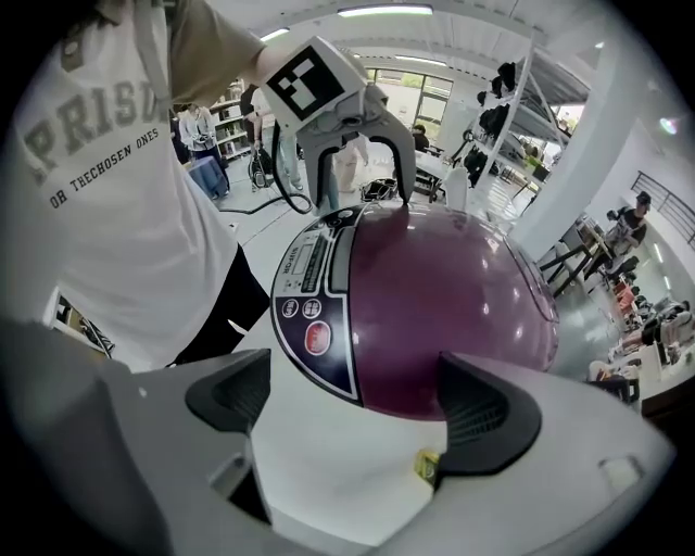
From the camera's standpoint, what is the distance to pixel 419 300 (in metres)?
0.11

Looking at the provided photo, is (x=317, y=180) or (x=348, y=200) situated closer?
(x=317, y=180)

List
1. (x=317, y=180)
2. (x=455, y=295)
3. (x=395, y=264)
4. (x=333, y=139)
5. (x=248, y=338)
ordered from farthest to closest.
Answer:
(x=248, y=338)
(x=317, y=180)
(x=333, y=139)
(x=395, y=264)
(x=455, y=295)

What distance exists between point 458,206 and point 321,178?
3.084 ft

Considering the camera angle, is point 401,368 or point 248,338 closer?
point 401,368

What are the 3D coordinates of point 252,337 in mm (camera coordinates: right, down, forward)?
(-206, 132, 292)

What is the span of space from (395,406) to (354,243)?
0.449 ft

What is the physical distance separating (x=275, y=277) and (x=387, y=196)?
7.120ft

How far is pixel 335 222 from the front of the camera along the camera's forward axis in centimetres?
18.9

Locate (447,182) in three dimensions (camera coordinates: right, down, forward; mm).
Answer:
(433, -409, 624)

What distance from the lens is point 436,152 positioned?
1970 mm

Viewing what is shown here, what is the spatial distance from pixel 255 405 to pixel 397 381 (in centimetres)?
8.2

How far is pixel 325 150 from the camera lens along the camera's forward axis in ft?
0.55

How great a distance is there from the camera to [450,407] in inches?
2.40

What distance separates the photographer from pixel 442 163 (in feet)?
4.71

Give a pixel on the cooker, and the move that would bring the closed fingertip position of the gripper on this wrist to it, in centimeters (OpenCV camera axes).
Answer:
[444, 304], offset (7.3, -3.0, 0.1)

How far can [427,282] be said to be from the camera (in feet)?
0.39

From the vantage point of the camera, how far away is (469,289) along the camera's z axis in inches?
4.35
